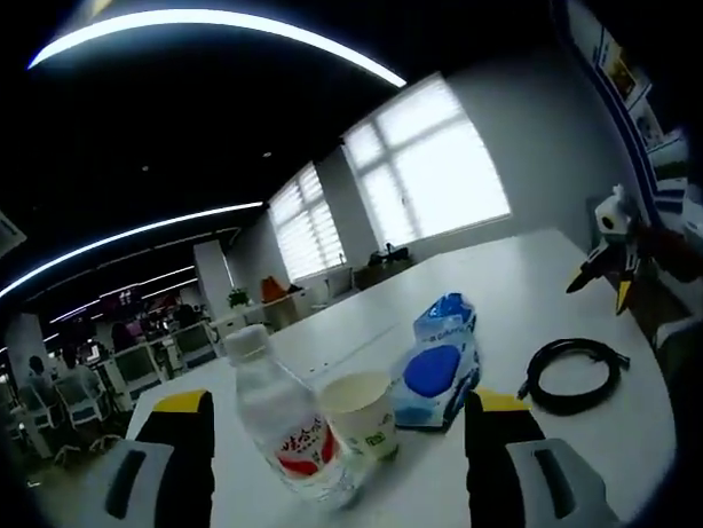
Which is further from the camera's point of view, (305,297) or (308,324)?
(305,297)

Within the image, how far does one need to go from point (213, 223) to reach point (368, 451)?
19.457 feet

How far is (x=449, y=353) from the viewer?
330 mm

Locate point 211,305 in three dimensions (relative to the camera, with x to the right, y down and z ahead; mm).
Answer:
(-3286, 920, 4968)

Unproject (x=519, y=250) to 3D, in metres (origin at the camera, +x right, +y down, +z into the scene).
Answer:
(0.822, -0.083, 0.987)

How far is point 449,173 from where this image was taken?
2.393 meters

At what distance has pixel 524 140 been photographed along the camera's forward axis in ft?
5.464

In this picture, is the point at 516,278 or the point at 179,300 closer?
the point at 516,278

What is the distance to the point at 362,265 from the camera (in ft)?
11.801

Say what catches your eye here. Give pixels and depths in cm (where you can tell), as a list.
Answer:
- clear water bottle [283,433]
- blue bag [447,317]: 41.3 cm
- coiled black cable [573,375]
- paper cup [361,412]: 17.5 cm
- blue wipes pack [435,375]: 29.2 cm
- white table [521,301]: 44.6 cm

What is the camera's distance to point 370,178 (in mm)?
3203

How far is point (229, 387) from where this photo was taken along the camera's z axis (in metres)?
0.501

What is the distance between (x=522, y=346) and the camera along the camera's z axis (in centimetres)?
28.8

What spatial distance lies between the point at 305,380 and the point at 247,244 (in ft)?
19.967

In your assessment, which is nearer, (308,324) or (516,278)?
(516,278)

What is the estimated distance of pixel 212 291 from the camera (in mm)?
5161

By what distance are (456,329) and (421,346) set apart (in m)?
0.066

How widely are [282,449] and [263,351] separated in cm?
7.0
